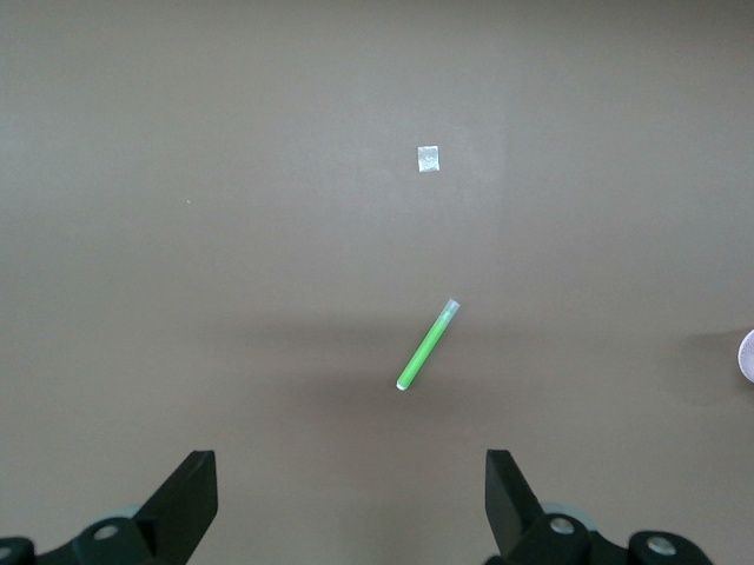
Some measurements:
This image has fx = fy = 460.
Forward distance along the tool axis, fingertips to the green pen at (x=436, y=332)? 15.8 inches from the fingertips.
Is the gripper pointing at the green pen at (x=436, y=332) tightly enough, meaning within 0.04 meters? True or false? false
